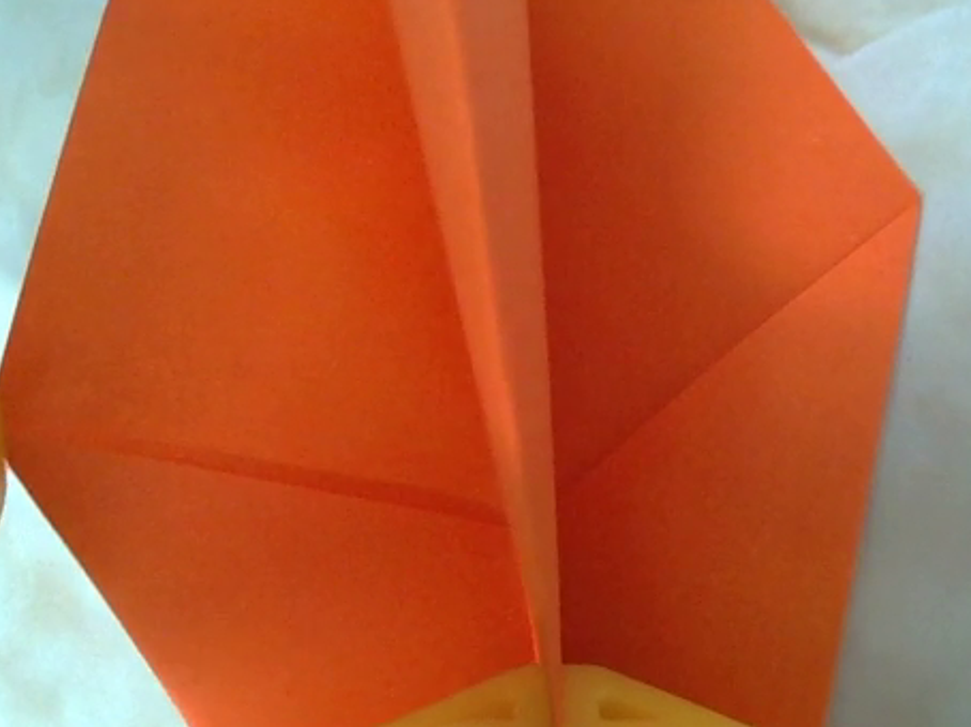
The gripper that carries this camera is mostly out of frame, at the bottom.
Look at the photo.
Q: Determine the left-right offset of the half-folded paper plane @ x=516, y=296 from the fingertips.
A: 0.005 m to the left
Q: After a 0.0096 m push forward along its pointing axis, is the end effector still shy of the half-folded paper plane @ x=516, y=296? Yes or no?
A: Yes
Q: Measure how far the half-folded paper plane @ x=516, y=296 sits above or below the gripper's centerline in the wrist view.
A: 0.041 m up
